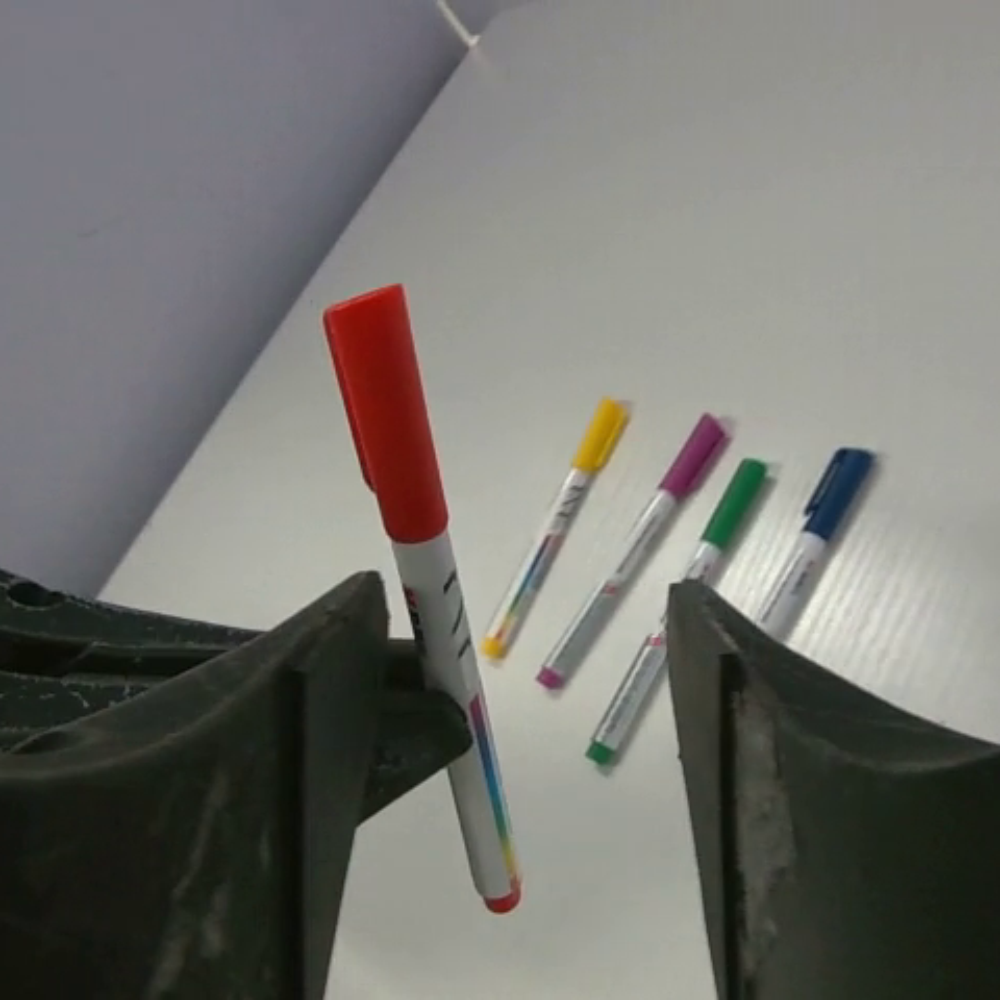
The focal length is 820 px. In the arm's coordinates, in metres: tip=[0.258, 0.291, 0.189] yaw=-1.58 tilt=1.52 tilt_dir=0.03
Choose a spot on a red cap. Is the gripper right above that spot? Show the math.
Red cap: pixel (369, 338)
Spot straight below the gripper: (542, 586)
Offset right in the picture: about 0.006 m (measured parallel to the ground, though from here the point appears left of the landing spot)
Offset up in the picture: about 0.014 m
Picture right, in the arm's axes = (cos(yaw), sin(yaw)) = (cos(-1.58), sin(-1.58)) = (-0.009, -1.000)
Picture up, in the arm's axes = (-sin(yaw), cos(yaw)) = (1.000, -0.009)
Move = offset right * picture right + offset up * picture up = 0.006 * (-0.009, -1.000) + 0.014 * (1.000, -0.009) = (0.014, -0.006) m
Goal = tip + move = (0.258, 0.291) + (0.014, -0.006) = (0.272, 0.285) m
Distance to move = sqrt(0.014^2 + (-0.006)^2) = 0.015 m
Lined up (within 0.02 m)? 0.015 < 0.02, so yes
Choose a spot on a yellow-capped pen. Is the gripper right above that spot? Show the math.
Yellow-capped pen: pixel (611, 415)
Spot straight below the gripper: (542, 586)
Offset right in the picture: about -0.074 m (measured parallel to the ground, though from here the point appears right of the landing spot)
Offset up in the picture: about 0.198 m
Picture right, in the arm's axes = (cos(yaw), sin(yaw)) = (cos(-1.58), sin(-1.58)) = (-0.009, -1.000)
Picture up, in the arm's axes = (-sin(yaw), cos(yaw)) = (1.000, -0.009)
Move = offset right * picture right + offset up * picture up = -0.074 * (-0.009, -1.000) + 0.198 * (1.000, -0.009) = (0.199, 0.072) m
Goal = tip + move = (0.258, 0.291) + (0.199, 0.072) = (0.457, 0.363) m
Distance to move = sqrt(0.199^2 + 0.072^2) = 0.212 m
Lined up (within 0.02 m)? 0.212 >= 0.02, so no
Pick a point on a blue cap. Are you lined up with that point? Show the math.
Blue cap: pixel (851, 463)
Spot straight below the gripper: (542, 586)
Offset right in the picture: about 0.031 m
Offset up in the picture: about 0.125 m
Picture right, in the arm's axes = (cos(yaw), sin(yaw)) = (cos(-1.58), sin(-1.58)) = (-0.009, -1.000)
Picture up, in the arm's axes = (-sin(yaw), cos(yaw)) = (1.000, -0.009)
Move = offset right * picture right + offset up * picture up = 0.031 * (-0.009, -1.000) + 0.125 * (1.000, -0.009) = (0.125, -0.032) m
Goal = tip + move = (0.258, 0.291) + (0.125, -0.032) = (0.383, 0.259) m
Distance to move = sqrt(0.125^2 + (-0.032)^2) = 0.129 m
Lined up (within 0.02 m)? 0.129 >= 0.02, so no
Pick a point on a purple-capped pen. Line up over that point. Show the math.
Purple-capped pen: pixel (707, 436)
Spot straight below the gripper: (542, 586)
Offset right in the picture: about -0.025 m (measured parallel to the ground, though from here the point appears right of the landing spot)
Offset up in the picture: about 0.163 m
Picture right, in the arm's axes = (cos(yaw), sin(yaw)) = (cos(-1.58), sin(-1.58)) = (-0.009, -1.000)
Picture up, in the arm's axes = (-sin(yaw), cos(yaw)) = (1.000, -0.009)
Move = offset right * picture right + offset up * picture up = -0.025 * (-0.009, -1.000) + 0.163 * (1.000, -0.009) = (0.163, 0.024) m
Goal = tip + move = (0.258, 0.291) + (0.163, 0.024) = (0.421, 0.315) m
Distance to move = sqrt(0.163^2 + 0.024^2) = 0.165 m
Lined up already (within 0.02 m)? 0.165 >= 0.02, so no
